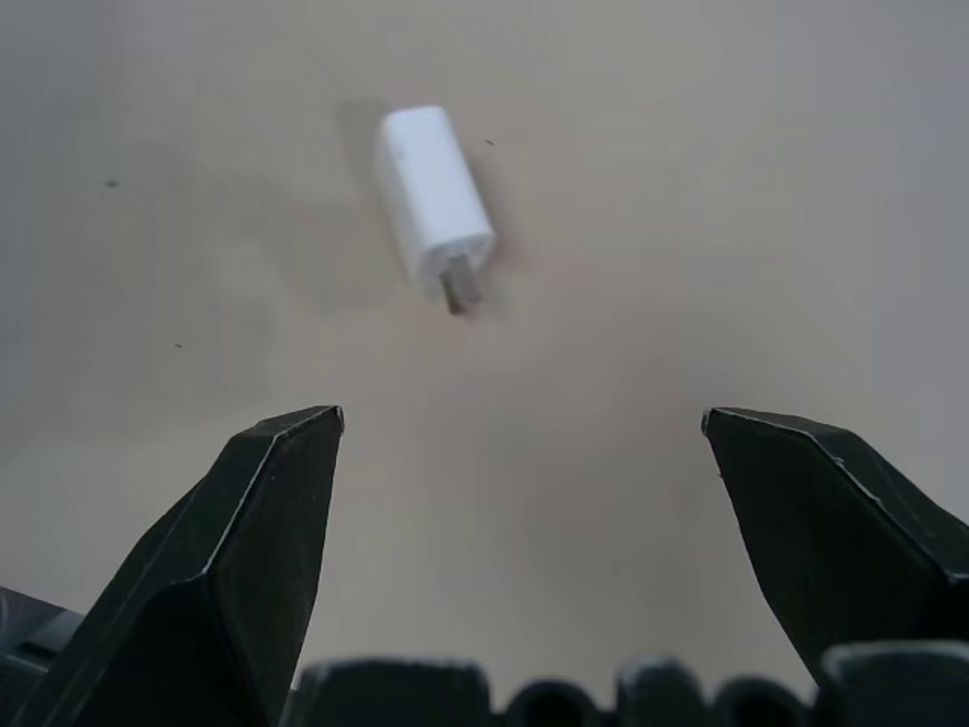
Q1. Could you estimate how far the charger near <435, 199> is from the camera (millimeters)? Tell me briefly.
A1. The z-distance from the camera to the charger near <435, 199> is 172 mm.

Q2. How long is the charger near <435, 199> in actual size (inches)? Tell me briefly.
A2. Along its longest axis, the charger near <435, 199> measures 2.5 in.

